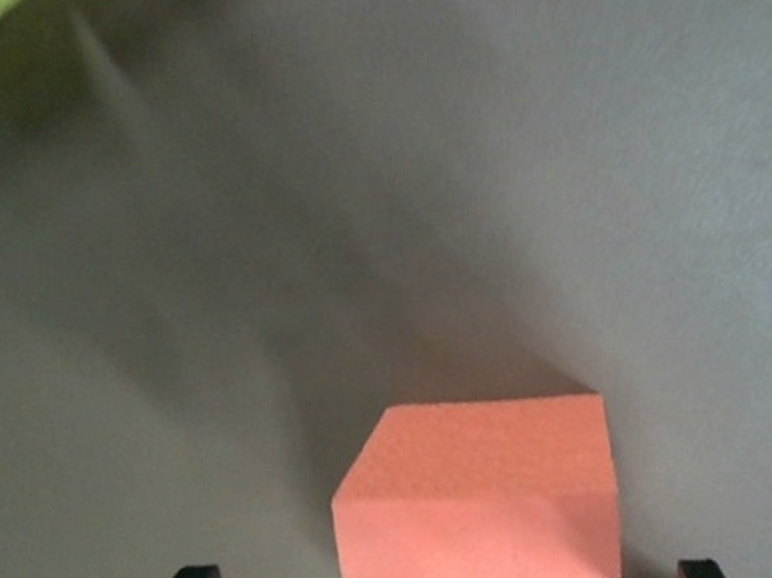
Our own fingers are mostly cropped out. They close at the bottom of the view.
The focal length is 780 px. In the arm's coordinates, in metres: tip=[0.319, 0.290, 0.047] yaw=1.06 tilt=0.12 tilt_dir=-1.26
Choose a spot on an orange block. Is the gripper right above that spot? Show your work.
Orange block: at (473, 507)
Going straight down, the gripper lands at: (452, 572)
Gap right in the image ≈ 0.005 m
Gap up in the image ≈ 0.019 m
Image right, in the arm's axes = (cos(yaw), sin(yaw)) = (cos(1.06), sin(1.06)) = (0.489, 0.872)
Image up, in the arm's axes = (-sin(yaw), cos(yaw)) = (-0.872, 0.489)
Move = gap right * image right + gap up * image up = 0.005 * (0.489, 0.872) + 0.019 * (-0.872, 0.489) = (-0.014, 0.014) m
Target = tip + move = (0.319, 0.290) + (-0.014, 0.014) = (0.305, 0.304) m
Distance to move = sqrt((-0.014)^2 + 0.014^2) = 0.01980 m
Lined up (within 0.02 m)? 0.01980 < 0.02, so yes
